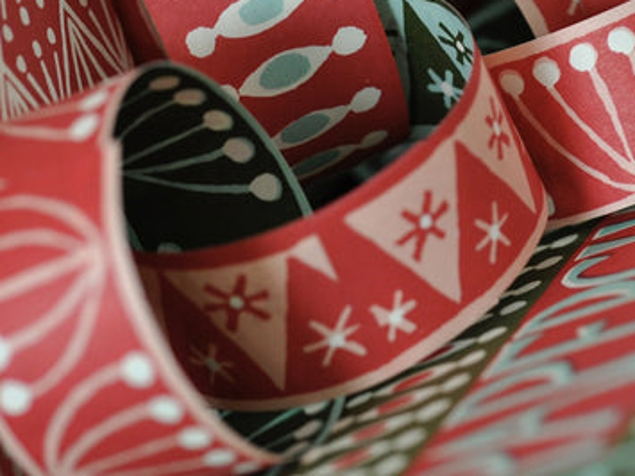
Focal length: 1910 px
Input: Need to know how long the curled paper loop @ [360, 244] is before moving on. (in inches) Leave out the unit.
Output: 2.8
Input: How far is the curled paper loop @ [360, 244] from me, looking through this camera? (in inches) Leave out the unit.
Output: 12.6
